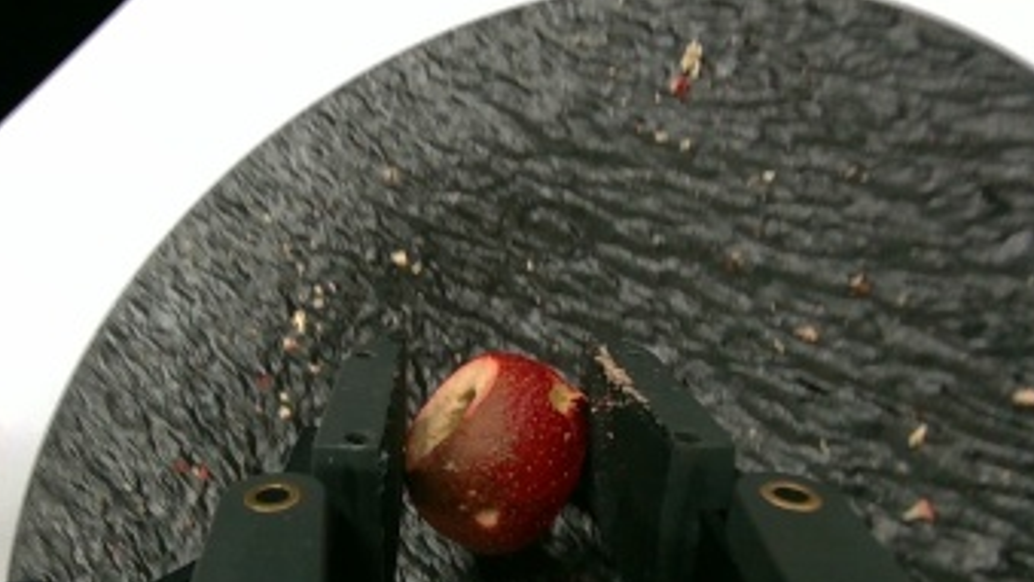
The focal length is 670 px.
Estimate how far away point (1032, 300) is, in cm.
8.8
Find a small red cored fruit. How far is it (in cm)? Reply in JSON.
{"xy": [498, 428], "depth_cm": 8.9}
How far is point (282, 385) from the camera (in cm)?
15.7
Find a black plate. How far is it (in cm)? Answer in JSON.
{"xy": [596, 205], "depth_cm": 14.2}
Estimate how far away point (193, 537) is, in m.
0.14
